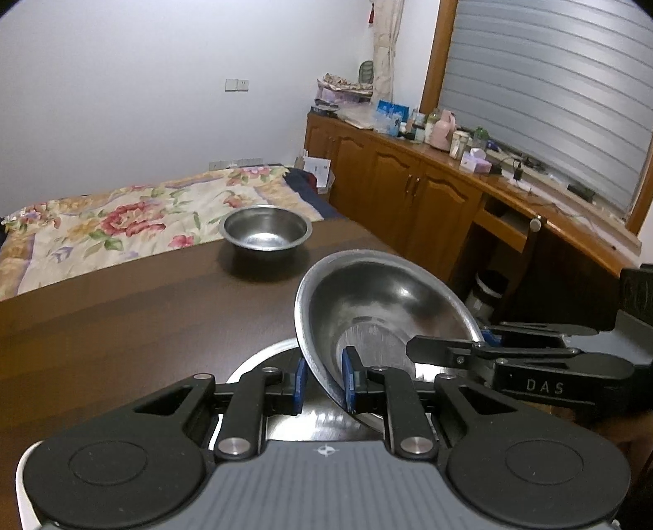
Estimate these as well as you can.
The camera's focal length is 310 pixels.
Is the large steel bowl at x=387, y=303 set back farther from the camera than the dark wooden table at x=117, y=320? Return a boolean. false
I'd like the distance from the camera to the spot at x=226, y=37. approx. 1.53m
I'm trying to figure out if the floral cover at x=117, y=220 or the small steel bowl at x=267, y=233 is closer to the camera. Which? the small steel bowl
